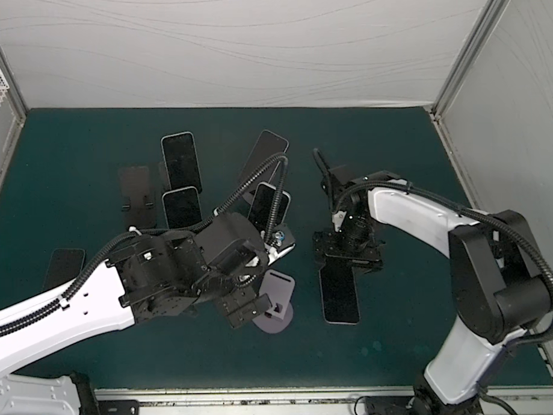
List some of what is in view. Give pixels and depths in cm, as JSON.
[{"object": "black back-left phone", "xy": [179, 150], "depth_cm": 95.9}, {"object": "purple back-right phone", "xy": [270, 149], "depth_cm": 100.3}]
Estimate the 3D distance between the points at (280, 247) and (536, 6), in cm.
79.6
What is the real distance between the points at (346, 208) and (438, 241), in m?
0.18
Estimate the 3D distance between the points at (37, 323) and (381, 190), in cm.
51.0
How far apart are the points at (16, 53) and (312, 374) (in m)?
1.00
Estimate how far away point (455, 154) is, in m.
1.21
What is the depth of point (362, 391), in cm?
80.9
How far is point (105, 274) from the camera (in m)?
0.47
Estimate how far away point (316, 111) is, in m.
1.26
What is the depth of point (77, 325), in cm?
43.4
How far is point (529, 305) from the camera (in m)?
0.50
